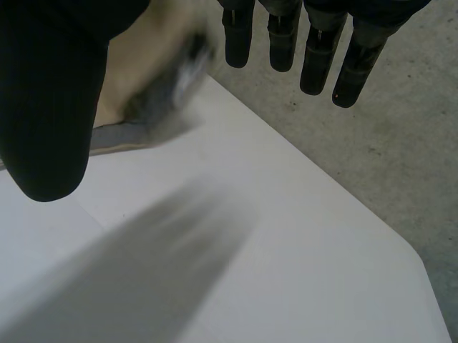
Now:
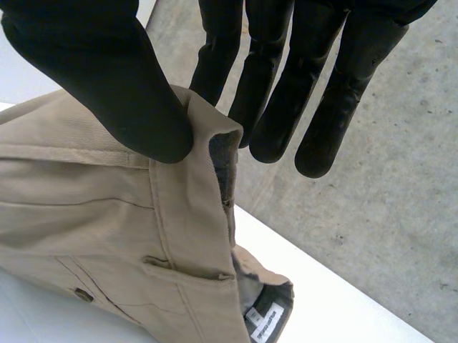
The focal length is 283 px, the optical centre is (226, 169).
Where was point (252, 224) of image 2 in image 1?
[213, 85]
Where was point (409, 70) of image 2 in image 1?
out of view
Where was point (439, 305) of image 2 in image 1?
[363, 165]
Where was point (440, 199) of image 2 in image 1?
[390, 69]
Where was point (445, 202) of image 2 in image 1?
[393, 73]
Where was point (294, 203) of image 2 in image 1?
[255, 68]
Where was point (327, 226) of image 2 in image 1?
[283, 93]
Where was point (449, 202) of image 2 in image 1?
[397, 73]
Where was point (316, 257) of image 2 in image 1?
[269, 122]
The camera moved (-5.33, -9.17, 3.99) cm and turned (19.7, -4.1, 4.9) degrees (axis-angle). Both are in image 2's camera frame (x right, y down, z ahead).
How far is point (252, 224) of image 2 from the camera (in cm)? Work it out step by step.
In image 1: (213, 85)
Lens distortion: small
With the camera's turn undone = (213, 85) rotated by (-19.7, 4.1, -4.9) degrees = (231, 185)
Shift in y = 185 - 224 = -39 px
Pixels from centre = 185 - 169 = 16 px
Depth = (focal length * move down - pixels from centre * move ahead) / shift = (283 * (-9.17) - 16 * 3.99) / (-39) = (-2595.11 - 63.84) / (-39) = -2658.95 / (-39) = 68.2 cm
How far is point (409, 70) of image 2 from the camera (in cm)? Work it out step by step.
In image 1: out of view, so can't triangulate
Depth ≈ 56.9 cm
